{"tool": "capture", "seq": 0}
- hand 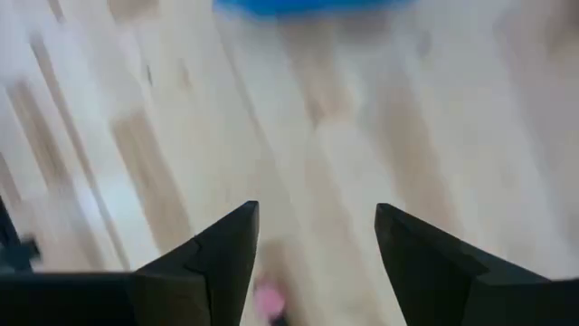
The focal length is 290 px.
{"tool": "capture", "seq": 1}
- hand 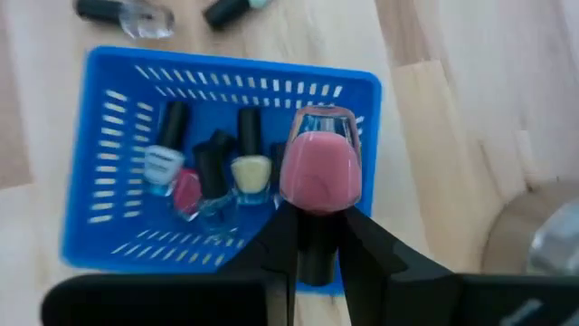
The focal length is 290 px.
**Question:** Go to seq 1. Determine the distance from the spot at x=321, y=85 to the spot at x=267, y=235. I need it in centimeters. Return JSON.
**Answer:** {"result_cm": 10.8}

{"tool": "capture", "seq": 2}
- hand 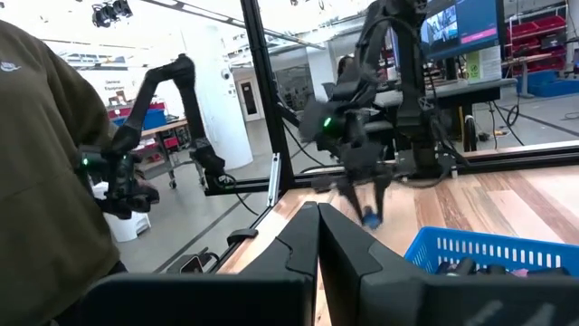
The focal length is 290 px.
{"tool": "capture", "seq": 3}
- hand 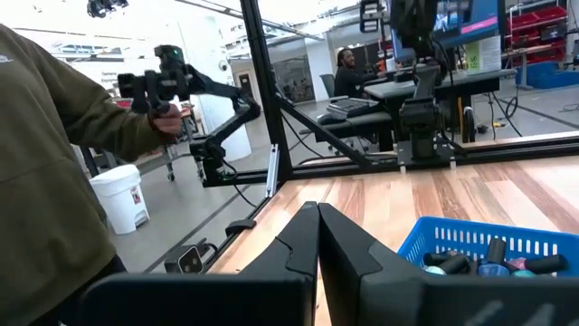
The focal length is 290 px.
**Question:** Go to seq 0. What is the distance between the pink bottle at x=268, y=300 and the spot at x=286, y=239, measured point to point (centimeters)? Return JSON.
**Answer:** {"result_cm": 5.9}

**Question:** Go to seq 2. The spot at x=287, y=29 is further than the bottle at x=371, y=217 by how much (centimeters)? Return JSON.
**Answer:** {"result_cm": 422.6}

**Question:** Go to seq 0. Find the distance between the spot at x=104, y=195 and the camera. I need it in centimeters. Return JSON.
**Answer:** {"result_cm": 27.3}

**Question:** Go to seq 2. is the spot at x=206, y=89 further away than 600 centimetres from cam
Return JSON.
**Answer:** {"result": false}

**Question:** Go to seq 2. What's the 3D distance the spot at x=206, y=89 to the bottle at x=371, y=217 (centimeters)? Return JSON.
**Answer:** {"result_cm": 330.6}

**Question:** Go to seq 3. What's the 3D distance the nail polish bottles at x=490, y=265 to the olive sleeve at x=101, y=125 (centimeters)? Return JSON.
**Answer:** {"result_cm": 64.0}

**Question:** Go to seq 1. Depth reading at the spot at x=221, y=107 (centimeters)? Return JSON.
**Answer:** {"result_cm": 20.5}

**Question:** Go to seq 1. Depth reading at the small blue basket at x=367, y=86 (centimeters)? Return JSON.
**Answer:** {"result_cm": 15.1}

